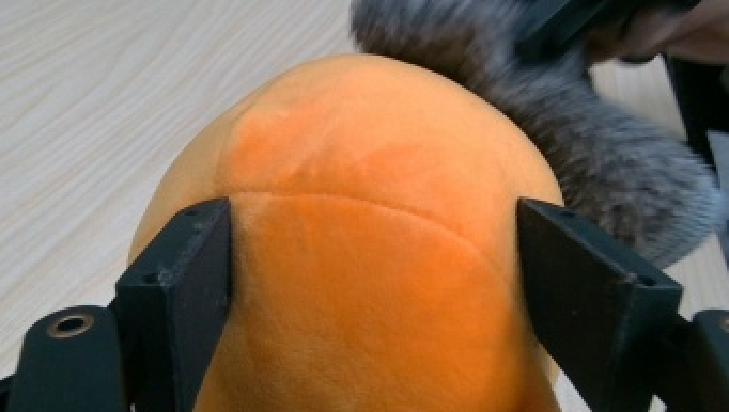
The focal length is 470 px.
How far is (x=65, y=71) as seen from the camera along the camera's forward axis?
0.267 meters

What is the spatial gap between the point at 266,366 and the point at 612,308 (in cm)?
5.8

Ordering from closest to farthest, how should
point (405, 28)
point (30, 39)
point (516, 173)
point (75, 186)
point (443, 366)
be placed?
point (443, 366) < point (516, 173) < point (405, 28) < point (75, 186) < point (30, 39)

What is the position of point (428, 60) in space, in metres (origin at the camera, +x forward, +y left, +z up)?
(0.150, -0.020, 0.047)

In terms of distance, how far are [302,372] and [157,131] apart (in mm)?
202

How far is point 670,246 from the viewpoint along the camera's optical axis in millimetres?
151

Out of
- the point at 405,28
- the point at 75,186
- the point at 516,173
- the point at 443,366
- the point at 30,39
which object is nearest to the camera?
the point at 443,366

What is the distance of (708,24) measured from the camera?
19.3 cm

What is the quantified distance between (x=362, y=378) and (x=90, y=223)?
6.58 inches

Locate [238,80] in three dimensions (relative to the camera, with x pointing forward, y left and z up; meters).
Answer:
(0.288, 0.080, 0.080)

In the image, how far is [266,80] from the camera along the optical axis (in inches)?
11.52

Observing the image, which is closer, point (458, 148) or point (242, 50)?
point (458, 148)

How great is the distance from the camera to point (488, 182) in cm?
9.5

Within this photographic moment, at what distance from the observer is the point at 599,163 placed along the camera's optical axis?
5.90 inches

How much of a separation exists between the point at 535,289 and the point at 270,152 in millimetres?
58

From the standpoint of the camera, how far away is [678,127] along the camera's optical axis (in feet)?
1.088

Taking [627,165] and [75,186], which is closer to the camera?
[627,165]

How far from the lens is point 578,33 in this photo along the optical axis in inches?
5.95

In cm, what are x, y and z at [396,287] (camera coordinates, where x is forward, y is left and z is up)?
(8.3, -0.5, -1.4)

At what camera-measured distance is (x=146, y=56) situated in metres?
0.291

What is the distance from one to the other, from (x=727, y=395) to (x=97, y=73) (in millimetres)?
313

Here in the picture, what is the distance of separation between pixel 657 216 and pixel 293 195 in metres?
0.120

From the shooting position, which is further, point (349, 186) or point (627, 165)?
point (627, 165)
